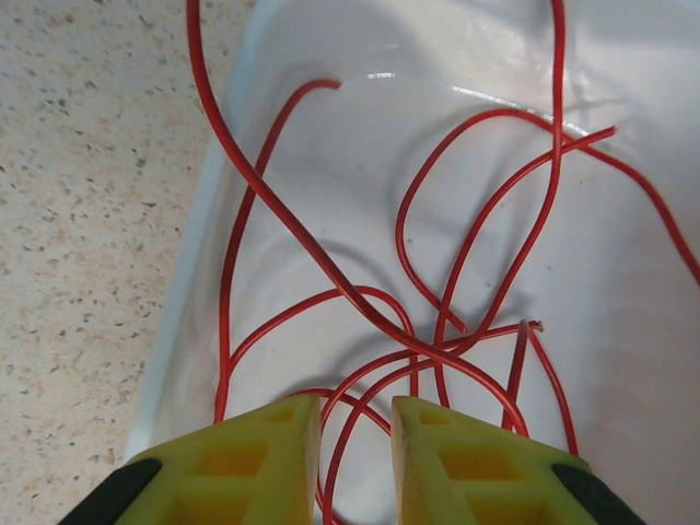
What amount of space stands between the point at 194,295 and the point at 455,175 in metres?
0.112

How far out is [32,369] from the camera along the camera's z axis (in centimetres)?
15.9

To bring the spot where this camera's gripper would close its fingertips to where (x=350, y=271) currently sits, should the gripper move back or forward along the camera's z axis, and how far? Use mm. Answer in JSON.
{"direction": "forward", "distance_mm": 74}

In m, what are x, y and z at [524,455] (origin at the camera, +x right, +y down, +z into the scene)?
(0.027, 0.030, 0.065)

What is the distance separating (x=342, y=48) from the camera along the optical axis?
0.145 metres

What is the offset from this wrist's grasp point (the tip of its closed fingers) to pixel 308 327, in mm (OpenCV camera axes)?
(-17, -9, 72)

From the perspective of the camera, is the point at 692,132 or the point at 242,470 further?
the point at 692,132

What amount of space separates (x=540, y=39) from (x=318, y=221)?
9.8 centimetres

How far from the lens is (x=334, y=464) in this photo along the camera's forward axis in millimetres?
164

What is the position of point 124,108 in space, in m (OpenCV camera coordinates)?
(-0.087, -0.059, 0.163)

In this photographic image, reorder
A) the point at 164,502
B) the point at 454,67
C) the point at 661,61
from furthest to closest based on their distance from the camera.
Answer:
the point at 454,67 > the point at 661,61 > the point at 164,502

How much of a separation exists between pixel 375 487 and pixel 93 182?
161 millimetres

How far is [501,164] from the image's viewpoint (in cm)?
17.2

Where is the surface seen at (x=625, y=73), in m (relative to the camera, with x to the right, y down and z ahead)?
(0.092, -0.063, 0.140)

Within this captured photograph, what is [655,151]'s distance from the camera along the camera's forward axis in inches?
6.07

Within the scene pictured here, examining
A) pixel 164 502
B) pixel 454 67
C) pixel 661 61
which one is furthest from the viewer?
pixel 454 67

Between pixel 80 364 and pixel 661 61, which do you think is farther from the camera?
pixel 80 364

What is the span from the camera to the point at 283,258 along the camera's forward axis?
0.164 m

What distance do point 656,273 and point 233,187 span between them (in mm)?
152

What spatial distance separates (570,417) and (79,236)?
0.205 m

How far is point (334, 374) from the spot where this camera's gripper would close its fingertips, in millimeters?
74

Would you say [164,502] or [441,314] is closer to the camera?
[164,502]

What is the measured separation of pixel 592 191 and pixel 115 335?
19.7 centimetres

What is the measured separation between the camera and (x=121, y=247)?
0.163 metres

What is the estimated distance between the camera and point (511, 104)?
0.169 meters

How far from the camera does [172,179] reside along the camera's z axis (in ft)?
0.540

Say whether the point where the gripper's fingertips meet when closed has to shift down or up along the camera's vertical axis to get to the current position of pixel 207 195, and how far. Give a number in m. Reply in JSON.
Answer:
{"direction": "up", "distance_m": 0.050}
